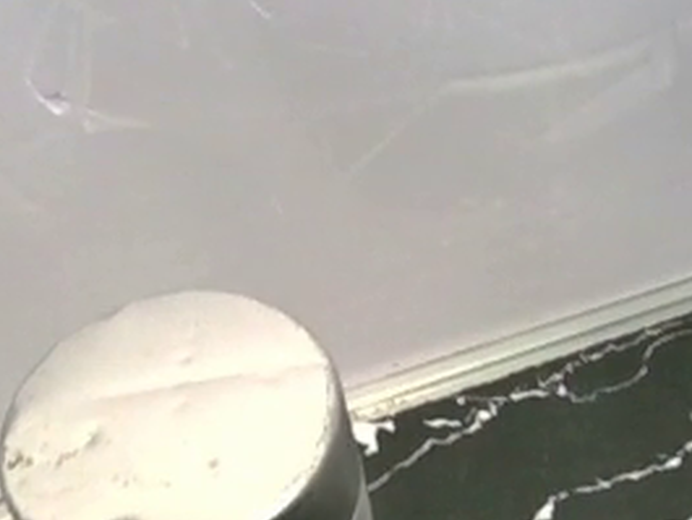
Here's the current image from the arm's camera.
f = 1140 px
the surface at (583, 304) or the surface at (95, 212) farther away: the surface at (583, 304)
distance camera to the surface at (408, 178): 38.8 cm
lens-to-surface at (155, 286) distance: 38.6 cm
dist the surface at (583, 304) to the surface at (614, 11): 10.9 cm
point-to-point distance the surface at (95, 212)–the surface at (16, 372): 7.4 cm
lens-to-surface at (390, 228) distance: 40.0 cm
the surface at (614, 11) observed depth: 36.8 cm
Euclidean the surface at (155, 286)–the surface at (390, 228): 8.4 cm
